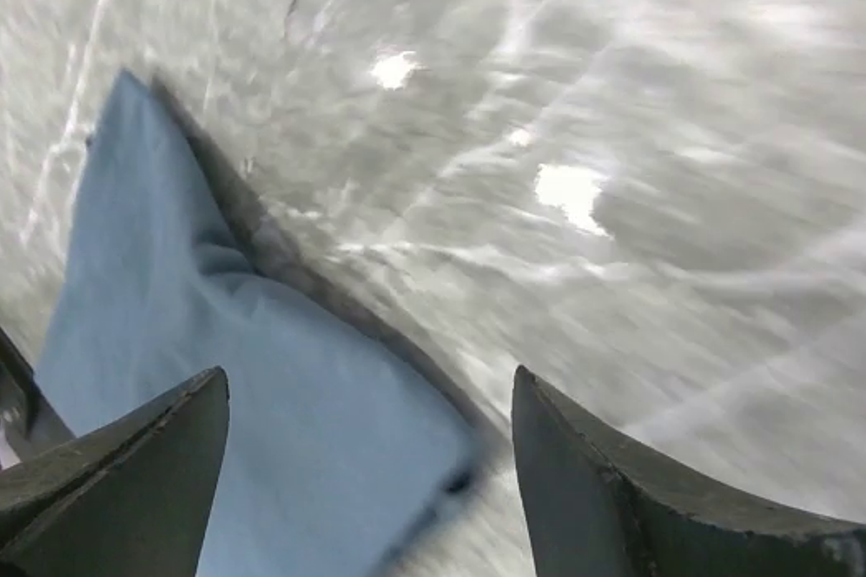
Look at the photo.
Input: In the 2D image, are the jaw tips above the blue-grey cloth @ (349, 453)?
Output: yes
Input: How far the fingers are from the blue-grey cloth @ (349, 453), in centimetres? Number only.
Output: 12.3
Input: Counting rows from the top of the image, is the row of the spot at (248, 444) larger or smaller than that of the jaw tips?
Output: larger
